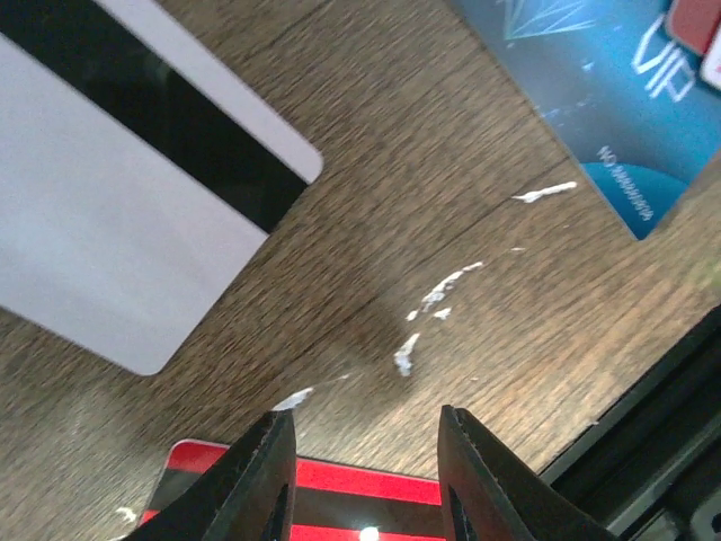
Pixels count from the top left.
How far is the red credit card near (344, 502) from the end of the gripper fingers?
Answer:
3 centimeters
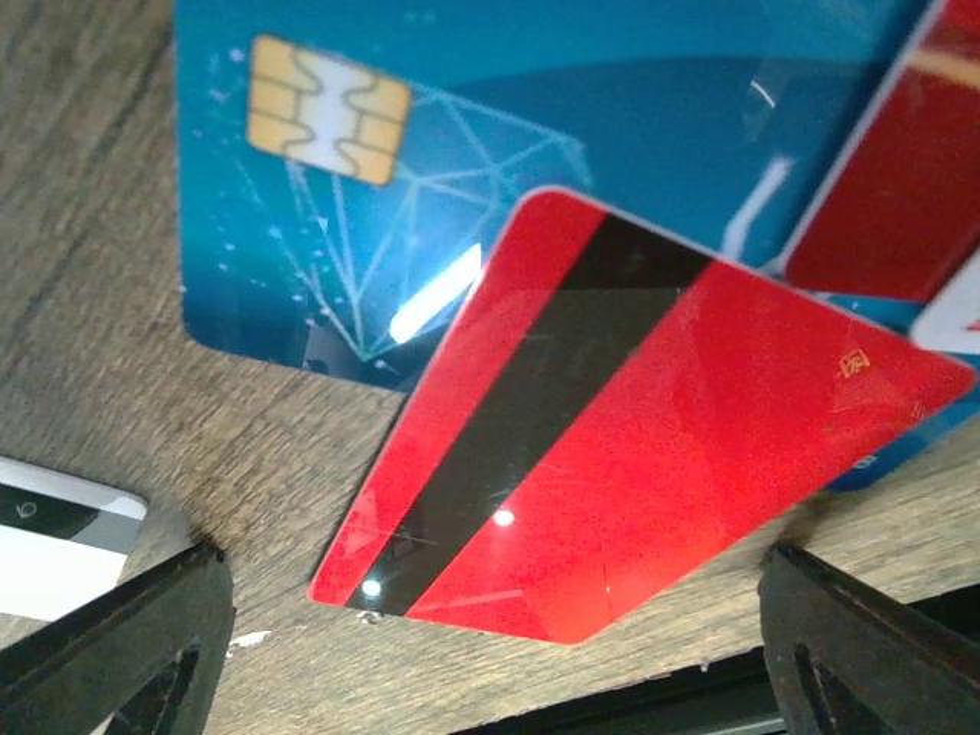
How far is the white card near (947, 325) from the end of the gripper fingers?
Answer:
7 centimeters
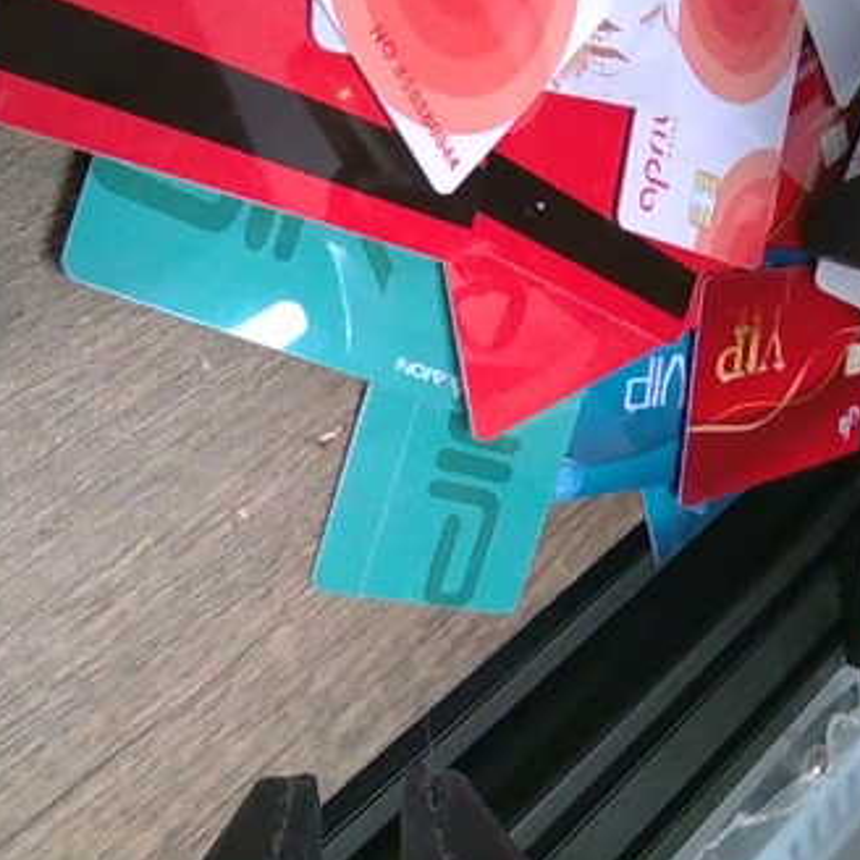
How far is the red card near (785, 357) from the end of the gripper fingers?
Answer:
20 centimeters
